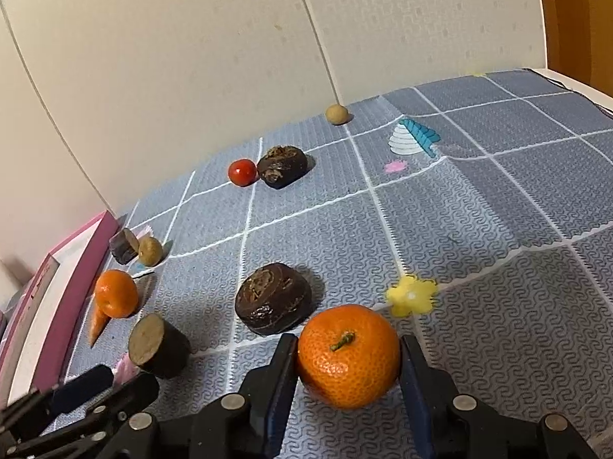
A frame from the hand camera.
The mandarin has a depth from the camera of 9.8 cm.
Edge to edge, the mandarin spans 3.6 cm.
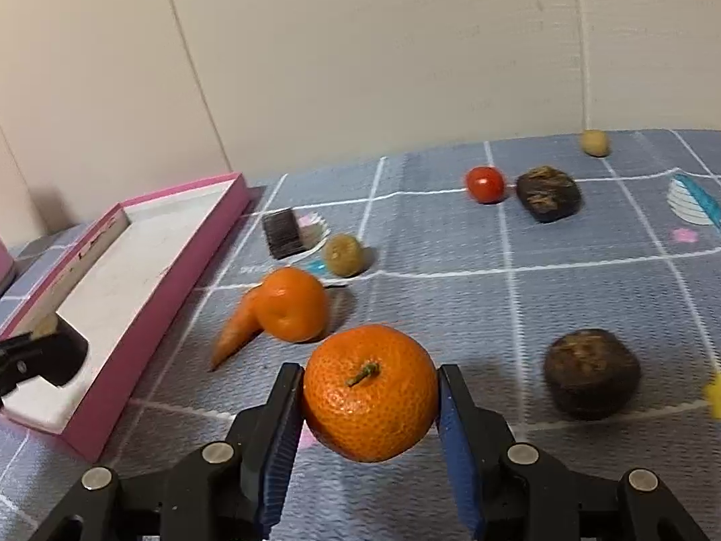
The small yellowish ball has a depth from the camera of 25.3 cm.
